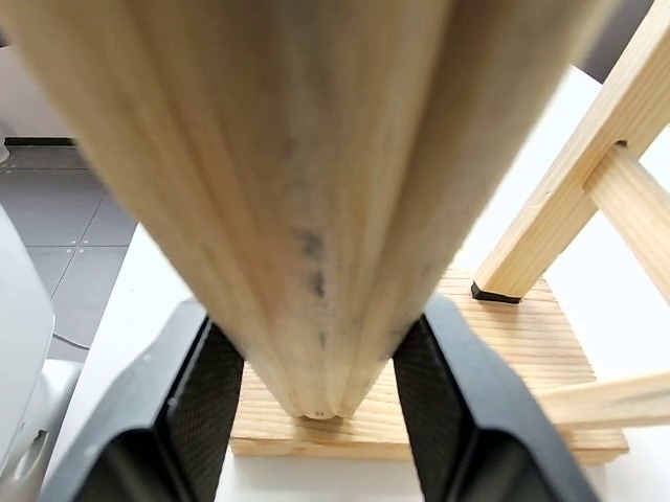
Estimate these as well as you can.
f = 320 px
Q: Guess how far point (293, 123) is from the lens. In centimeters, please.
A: The camera is 3.2cm from point (293, 123).
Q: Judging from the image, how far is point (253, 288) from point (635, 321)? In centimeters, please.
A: approx 33.7cm
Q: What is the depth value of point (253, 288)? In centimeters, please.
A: Roughly 5.4cm from the viewpoint.
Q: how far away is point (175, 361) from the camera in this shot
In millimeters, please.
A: Roughly 61mm from the viewpoint.
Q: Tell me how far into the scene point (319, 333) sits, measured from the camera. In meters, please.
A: About 0.066m.
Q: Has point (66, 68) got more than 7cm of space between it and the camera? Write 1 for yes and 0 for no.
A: 0
